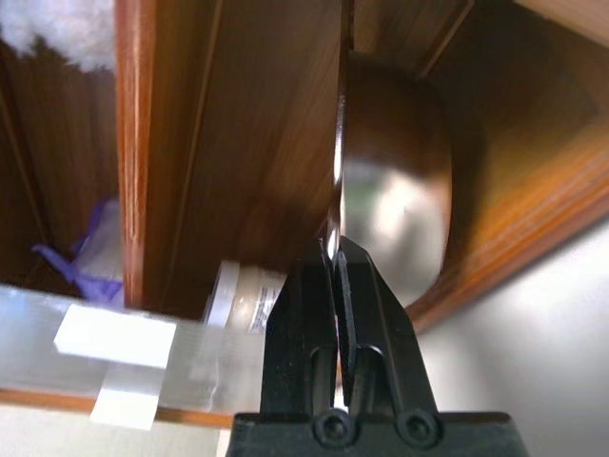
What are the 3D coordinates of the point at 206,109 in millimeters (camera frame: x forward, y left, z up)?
(275, 68, 86)

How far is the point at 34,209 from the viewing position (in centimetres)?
38.8

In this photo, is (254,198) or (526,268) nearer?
(526,268)

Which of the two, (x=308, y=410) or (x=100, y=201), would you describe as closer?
(x=308, y=410)

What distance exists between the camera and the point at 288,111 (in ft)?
0.912

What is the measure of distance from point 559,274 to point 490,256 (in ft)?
0.089

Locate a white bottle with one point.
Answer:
[249,296]

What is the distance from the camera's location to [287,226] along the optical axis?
0.380m

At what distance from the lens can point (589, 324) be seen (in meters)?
0.118

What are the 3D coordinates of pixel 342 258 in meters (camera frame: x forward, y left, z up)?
(0.093, -0.010, -0.008)

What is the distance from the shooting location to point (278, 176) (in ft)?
1.082

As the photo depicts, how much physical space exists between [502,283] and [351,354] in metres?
0.102

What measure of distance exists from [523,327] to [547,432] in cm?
3.4

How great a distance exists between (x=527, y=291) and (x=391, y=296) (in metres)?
0.086

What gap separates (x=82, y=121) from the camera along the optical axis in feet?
1.021

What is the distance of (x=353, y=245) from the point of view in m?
0.098

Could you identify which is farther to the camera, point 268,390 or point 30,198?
point 30,198

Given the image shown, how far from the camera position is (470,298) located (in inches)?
6.43
